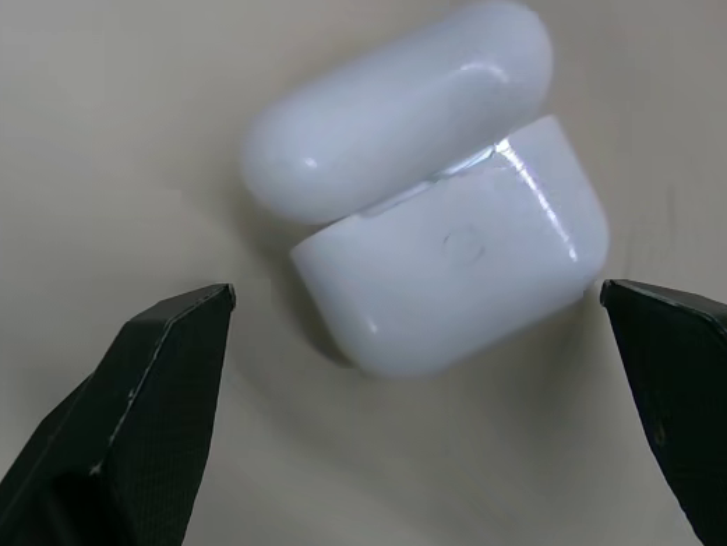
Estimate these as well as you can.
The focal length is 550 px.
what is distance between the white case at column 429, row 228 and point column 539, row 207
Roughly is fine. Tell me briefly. Close to 2 cm.
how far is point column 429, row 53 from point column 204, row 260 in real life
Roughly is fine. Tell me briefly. Around 6 cm, point to point.
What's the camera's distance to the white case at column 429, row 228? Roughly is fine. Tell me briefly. The white case at column 429, row 228 sits about 9 cm away.
